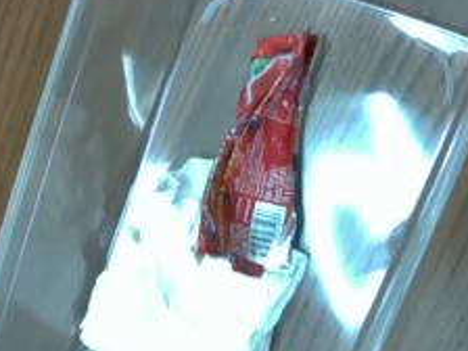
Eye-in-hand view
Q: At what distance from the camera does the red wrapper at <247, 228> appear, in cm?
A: Somewhere near 35.7 centimeters.
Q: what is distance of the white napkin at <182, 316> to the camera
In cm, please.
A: Looks like 38.9 centimeters.
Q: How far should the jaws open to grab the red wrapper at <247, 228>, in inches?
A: Looks like 1.6 inches.
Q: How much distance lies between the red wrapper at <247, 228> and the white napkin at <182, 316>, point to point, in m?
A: About 0.069 meters, straight-line.
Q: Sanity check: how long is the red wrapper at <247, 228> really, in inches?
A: It's about 5.1 inches long.
